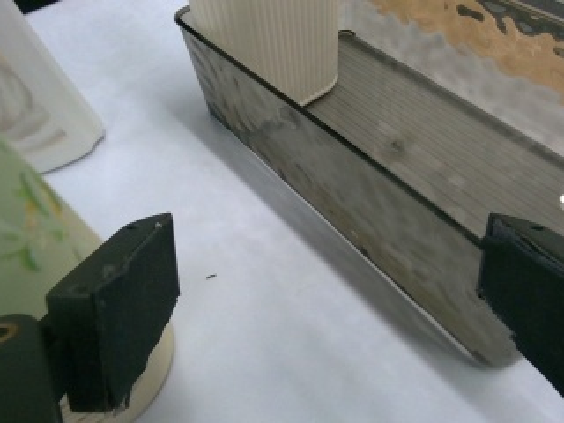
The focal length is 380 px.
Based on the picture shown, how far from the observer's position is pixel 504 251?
8.5cm

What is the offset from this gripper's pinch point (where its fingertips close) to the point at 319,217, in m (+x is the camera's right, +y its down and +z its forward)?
(0.011, -0.003, 0.123)

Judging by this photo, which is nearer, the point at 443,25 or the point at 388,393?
the point at 388,393

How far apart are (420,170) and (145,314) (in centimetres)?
21.0

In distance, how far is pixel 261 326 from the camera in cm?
20.2

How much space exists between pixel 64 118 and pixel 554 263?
278 mm

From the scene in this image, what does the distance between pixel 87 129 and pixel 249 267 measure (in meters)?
0.159

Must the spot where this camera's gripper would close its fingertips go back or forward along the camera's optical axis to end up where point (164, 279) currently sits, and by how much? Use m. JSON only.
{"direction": "back", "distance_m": 0.023}

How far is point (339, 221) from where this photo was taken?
21.5cm

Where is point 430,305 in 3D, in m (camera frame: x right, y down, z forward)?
(0.072, 0.046, 0.182)

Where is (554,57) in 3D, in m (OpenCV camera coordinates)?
(0.157, -0.089, 0.213)

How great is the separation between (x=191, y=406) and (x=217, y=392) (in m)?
0.014

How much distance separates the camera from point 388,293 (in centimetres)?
20.4

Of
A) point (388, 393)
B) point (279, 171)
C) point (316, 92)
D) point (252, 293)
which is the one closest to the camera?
point (388, 393)

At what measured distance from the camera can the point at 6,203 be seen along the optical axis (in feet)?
0.312

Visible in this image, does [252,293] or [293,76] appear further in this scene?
[293,76]

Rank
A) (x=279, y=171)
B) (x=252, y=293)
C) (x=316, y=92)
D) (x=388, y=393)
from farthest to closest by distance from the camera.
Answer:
(x=316, y=92) > (x=279, y=171) > (x=252, y=293) > (x=388, y=393)

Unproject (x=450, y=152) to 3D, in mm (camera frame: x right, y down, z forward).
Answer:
(113, -40, 252)

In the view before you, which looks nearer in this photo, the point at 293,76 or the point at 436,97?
the point at 293,76

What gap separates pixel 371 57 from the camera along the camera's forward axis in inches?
12.44

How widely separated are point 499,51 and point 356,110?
98mm

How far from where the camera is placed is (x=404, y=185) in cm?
14.6

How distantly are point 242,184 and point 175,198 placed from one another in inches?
1.77

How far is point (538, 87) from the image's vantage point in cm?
23.1

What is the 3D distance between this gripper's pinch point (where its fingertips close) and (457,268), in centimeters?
6.7

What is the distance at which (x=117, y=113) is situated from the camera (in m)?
0.307

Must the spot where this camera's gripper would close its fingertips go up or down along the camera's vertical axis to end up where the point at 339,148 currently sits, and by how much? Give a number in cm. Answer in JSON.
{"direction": "up", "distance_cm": 3.4}
